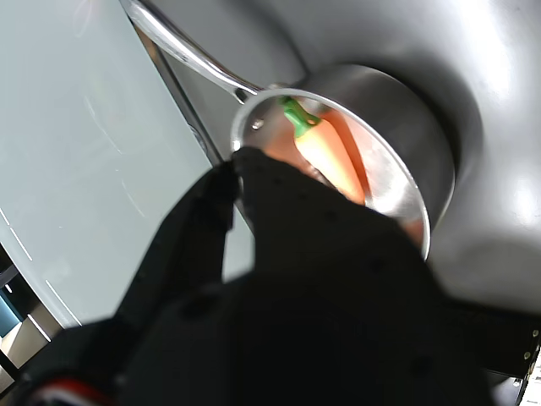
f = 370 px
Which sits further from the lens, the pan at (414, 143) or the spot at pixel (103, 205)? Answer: The spot at pixel (103, 205)
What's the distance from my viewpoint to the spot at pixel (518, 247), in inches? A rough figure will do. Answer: Around 11 inches
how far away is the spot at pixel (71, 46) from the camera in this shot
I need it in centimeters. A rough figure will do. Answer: Around 44 centimeters
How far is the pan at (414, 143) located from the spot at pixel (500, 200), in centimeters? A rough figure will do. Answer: Around 13 centimeters
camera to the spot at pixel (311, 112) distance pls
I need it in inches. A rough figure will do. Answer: Around 15 inches
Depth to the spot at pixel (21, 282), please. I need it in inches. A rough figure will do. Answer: Around 132 inches
